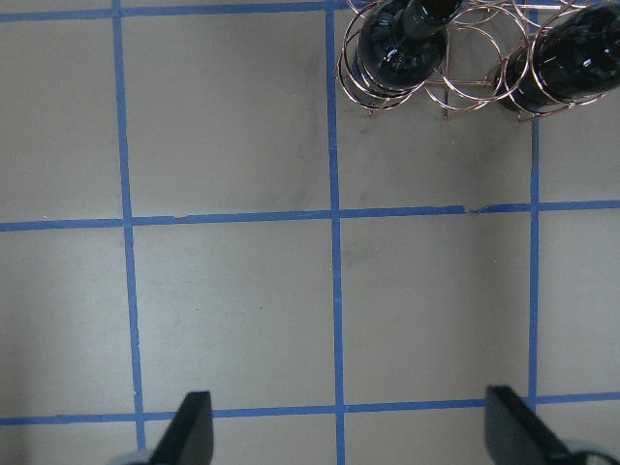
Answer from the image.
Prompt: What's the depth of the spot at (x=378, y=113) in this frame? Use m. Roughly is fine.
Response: 0.52

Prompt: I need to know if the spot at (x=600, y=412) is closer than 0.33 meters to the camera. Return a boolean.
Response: False

